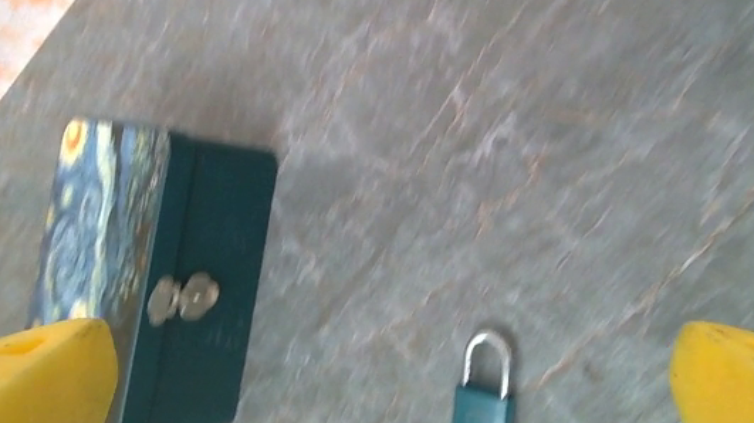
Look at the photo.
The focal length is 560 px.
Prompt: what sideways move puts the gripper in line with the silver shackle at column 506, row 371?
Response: right by 47 mm

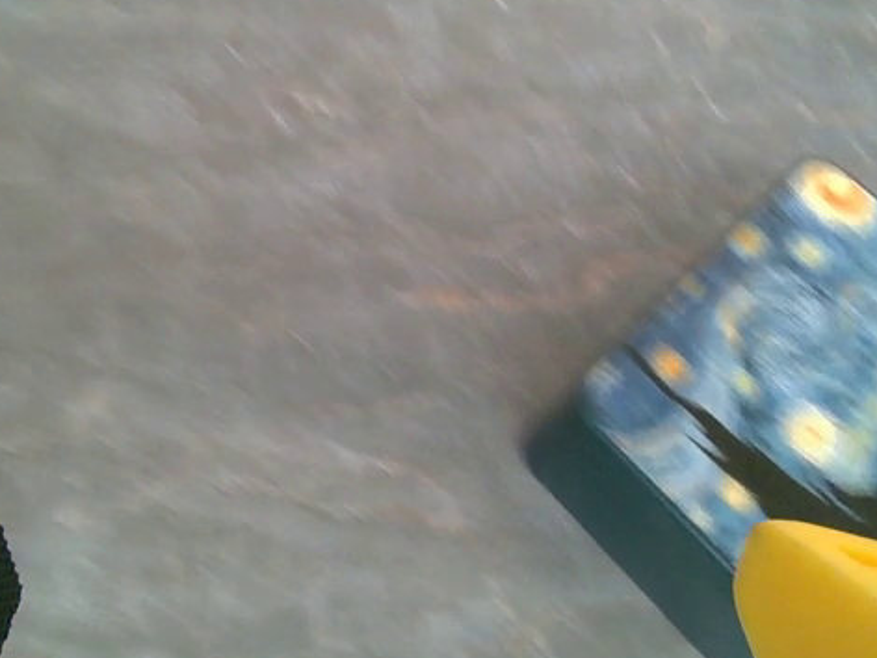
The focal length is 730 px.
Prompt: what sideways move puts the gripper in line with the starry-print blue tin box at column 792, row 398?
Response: right by 149 mm

